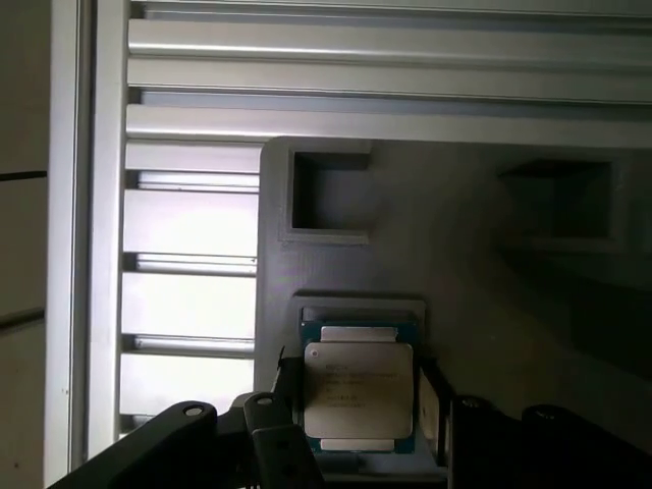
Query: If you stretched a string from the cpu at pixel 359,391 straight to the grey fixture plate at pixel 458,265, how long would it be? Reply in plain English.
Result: Approximately 73 millimeters.
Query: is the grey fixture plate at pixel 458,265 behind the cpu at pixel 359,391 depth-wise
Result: Yep.
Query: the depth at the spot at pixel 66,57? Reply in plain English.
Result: It's about 188 millimeters away.
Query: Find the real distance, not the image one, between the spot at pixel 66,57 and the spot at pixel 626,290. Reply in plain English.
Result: It comes to 282 millimeters.
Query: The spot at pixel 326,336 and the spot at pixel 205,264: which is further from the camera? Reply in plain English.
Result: The more distant is the spot at pixel 205,264.
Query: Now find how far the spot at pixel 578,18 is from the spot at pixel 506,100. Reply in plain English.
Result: roughly 50 millimeters
